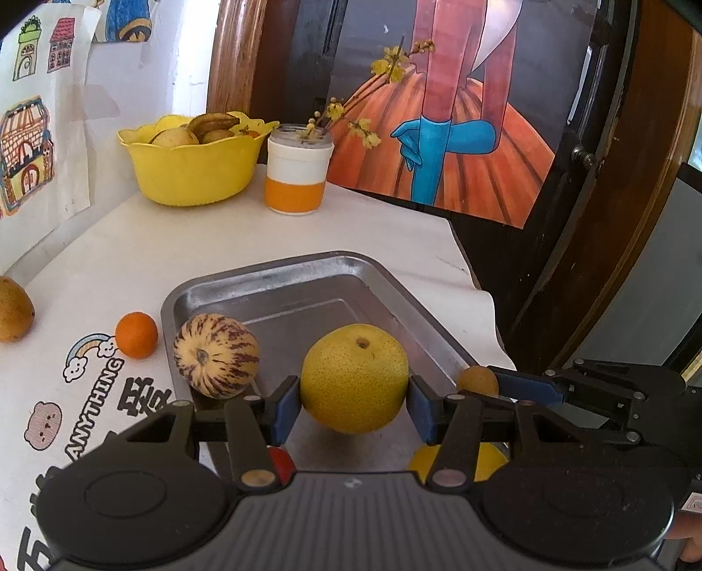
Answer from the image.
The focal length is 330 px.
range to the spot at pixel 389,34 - 0.478 m
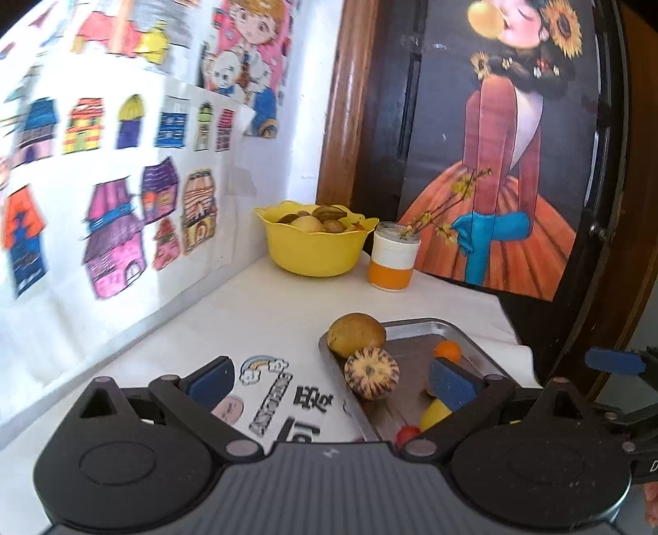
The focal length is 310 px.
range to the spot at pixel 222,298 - 0.401 m
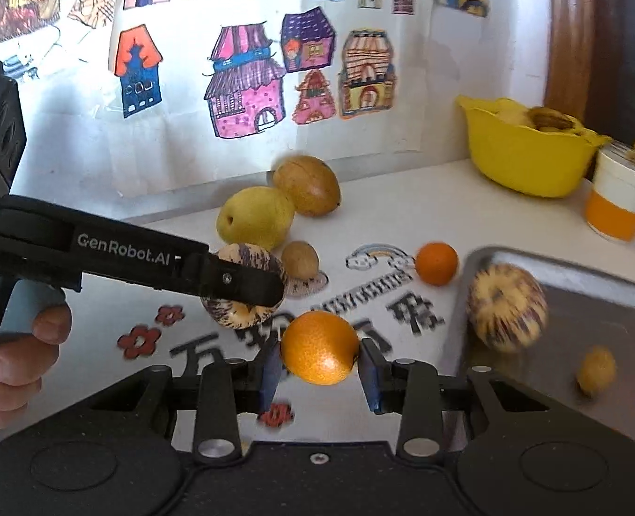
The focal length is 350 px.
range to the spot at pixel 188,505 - 0.040 m
